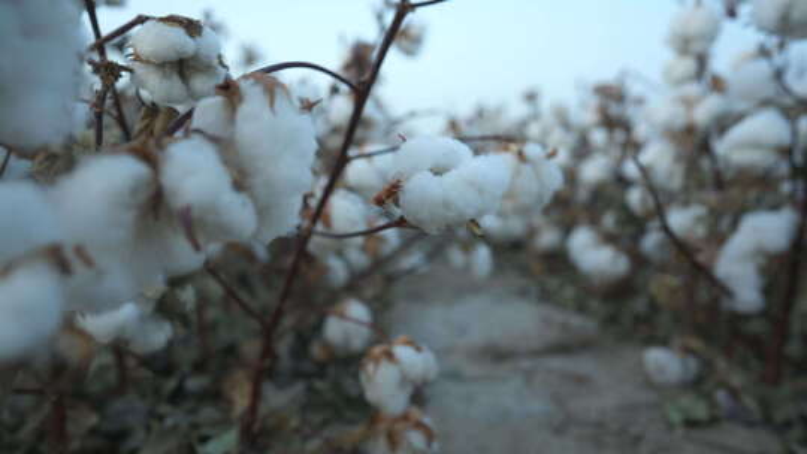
Input: what length is the cluster of cotton bolls located at (753,256)
A. 4 inches
B. 6 inches
Output: A
Input: Please tell me the depth of the cluster of cotton bolls located at (753,256) as seen from the camera.
A. 29 inches
B. 55 inches
Output: A
Input: From the camera, how far is the brown stem located at (673,233)?
A. 12 inches
B. 26 inches
Output: B
